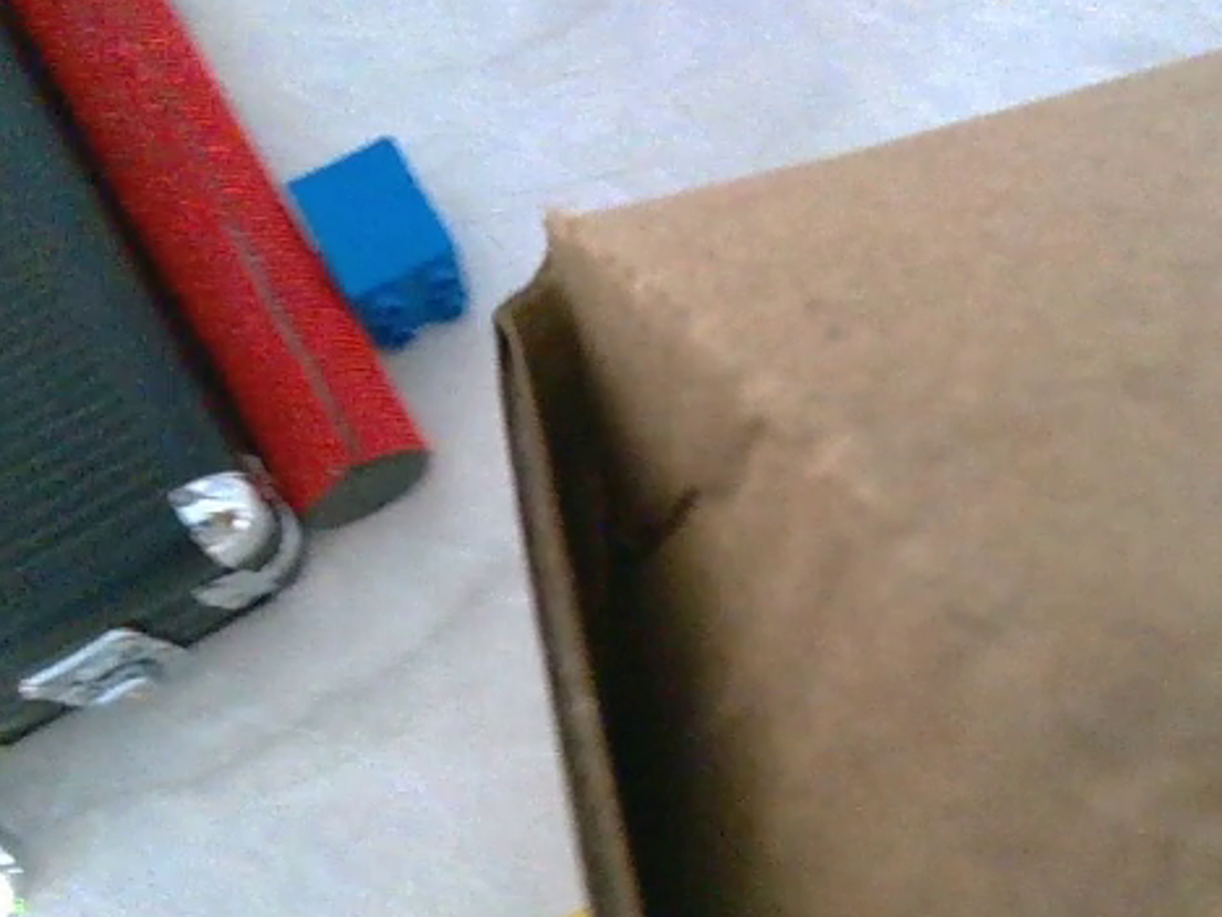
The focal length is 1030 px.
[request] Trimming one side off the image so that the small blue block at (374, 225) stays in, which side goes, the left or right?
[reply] right
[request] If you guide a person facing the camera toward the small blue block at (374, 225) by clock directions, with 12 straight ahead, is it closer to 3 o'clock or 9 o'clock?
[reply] 3 o'clock
